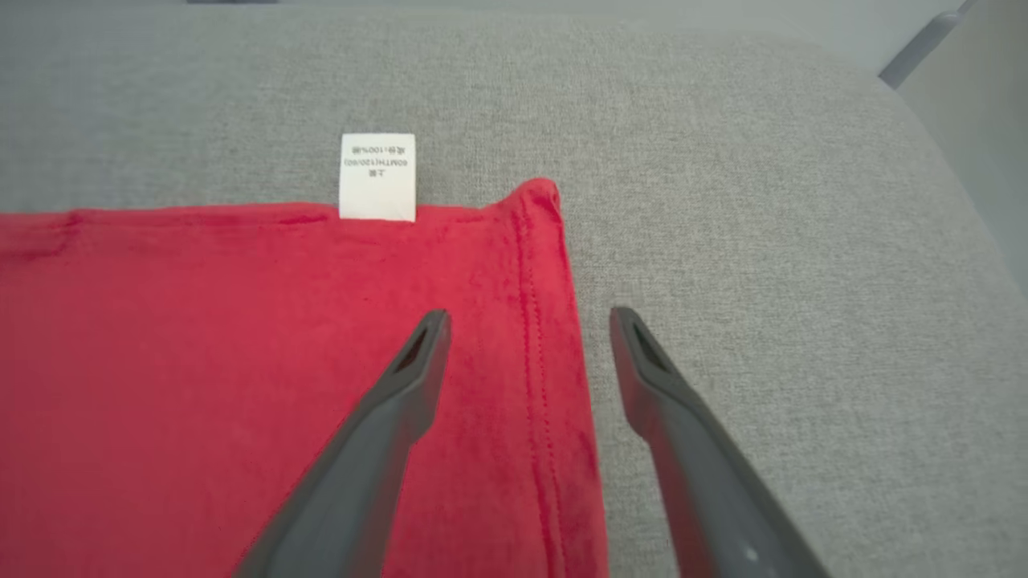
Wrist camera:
### If you removed whichever of the care label at (377, 177) or the side hem at (545, 362) is further right in the image, which would remain?
the care label

### If you traced a finger across the picture starting from its left side, would it hit the side hem at (545, 362) after the care label at (377, 177)?
yes

### Which of the side hem at (545, 362) or the care label at (377, 177) would a wiper moving downward from the image's top border reach sooner?
the care label

